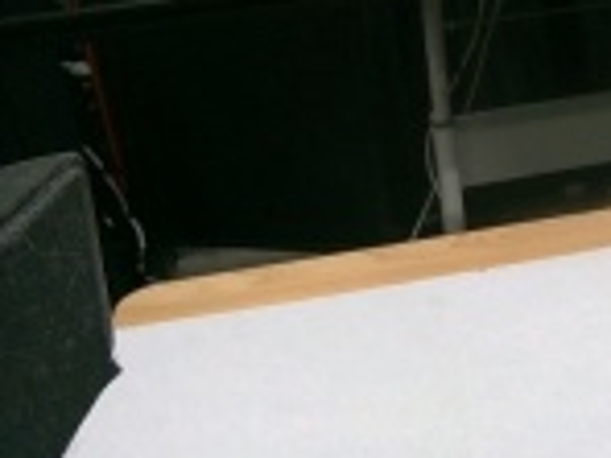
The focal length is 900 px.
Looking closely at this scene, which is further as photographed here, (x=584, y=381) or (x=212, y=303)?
(x=212, y=303)

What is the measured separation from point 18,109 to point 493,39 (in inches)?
50.00

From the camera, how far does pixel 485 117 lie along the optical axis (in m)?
1.924

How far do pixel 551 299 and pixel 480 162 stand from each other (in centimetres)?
159.1

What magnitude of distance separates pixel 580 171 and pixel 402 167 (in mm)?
458

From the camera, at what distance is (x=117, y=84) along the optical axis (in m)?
2.233

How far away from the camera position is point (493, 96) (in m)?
2.356

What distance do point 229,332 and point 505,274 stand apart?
5.52 inches

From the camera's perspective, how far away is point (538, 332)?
0.388m

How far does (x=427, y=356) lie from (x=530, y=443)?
0.082 m

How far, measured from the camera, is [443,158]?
1854 millimetres

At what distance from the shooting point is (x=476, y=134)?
194.6 centimetres

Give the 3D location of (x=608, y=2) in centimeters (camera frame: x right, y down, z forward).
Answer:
(77.8, -58.4, 221.2)

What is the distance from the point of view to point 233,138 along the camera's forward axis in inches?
88.01

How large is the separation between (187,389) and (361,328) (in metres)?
0.083

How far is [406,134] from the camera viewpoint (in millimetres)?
2148

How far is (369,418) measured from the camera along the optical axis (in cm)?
34.7

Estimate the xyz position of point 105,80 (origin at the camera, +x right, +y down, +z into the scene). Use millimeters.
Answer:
(-461, -351, 2222)

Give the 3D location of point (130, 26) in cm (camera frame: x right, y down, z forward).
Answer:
(-19.8, -23.4, 108.5)
